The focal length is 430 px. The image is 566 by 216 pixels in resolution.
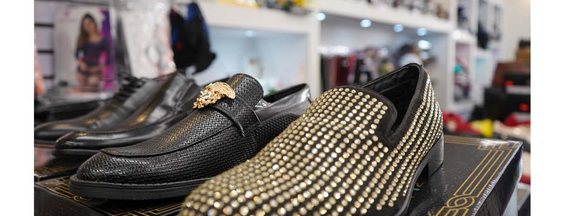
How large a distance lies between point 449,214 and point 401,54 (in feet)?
10.6

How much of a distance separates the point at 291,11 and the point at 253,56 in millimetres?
446

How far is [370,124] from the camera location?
366 millimetres

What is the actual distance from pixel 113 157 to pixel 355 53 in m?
2.77

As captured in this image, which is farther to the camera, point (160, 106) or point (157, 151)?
point (160, 106)

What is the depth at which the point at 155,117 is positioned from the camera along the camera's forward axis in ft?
2.10

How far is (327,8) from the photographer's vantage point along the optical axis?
7.58 ft

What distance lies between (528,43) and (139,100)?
13.7 feet

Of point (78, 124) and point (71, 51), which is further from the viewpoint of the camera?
point (71, 51)

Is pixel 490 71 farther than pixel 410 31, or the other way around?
pixel 490 71

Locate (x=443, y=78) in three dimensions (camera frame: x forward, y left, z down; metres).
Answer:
(3.67, -1.36, -0.25)

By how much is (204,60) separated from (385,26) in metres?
2.33

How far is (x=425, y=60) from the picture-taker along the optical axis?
375cm

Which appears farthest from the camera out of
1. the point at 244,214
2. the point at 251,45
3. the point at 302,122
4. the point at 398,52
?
the point at 398,52

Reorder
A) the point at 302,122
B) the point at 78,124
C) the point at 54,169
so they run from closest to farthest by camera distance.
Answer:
the point at 302,122, the point at 54,169, the point at 78,124

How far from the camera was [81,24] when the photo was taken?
4.57 feet

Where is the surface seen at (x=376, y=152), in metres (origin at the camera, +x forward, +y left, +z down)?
(0.35, -0.08, 0.04)

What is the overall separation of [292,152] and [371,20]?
258 cm

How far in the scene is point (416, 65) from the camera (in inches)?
19.4

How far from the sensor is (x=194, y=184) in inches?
17.5

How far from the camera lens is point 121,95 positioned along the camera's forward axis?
81 cm

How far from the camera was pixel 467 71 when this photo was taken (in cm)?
413

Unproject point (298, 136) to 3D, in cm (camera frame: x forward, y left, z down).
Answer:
(36, -1, 2)
